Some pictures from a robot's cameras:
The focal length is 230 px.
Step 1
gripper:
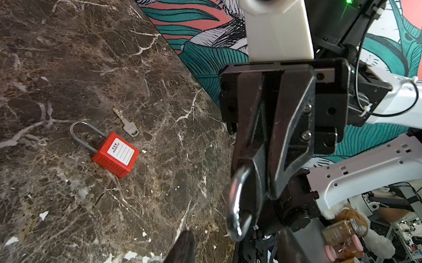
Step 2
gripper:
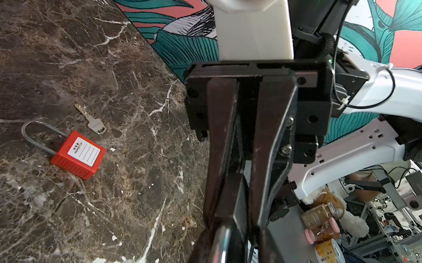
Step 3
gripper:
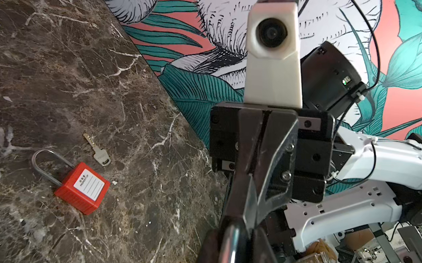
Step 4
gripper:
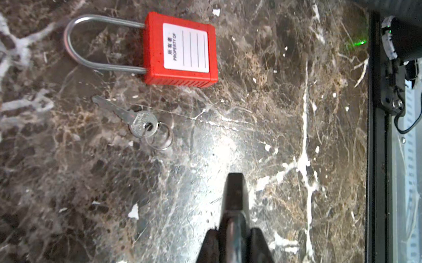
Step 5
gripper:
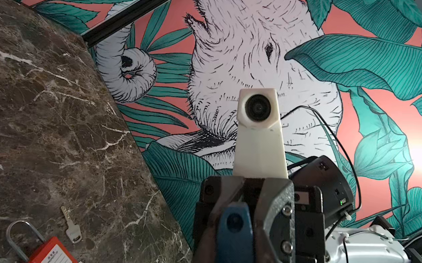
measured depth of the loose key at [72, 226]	36 centimetres
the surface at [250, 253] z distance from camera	8 centimetres
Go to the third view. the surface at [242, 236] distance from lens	8 centimetres
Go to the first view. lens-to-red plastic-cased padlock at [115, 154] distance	31 centimetres
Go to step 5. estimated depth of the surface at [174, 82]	73 centimetres
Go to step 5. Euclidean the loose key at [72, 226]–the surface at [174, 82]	47 centimetres
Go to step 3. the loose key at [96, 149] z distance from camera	35 centimetres
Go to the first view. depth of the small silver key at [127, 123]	38 centimetres
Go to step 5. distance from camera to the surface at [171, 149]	74 centimetres
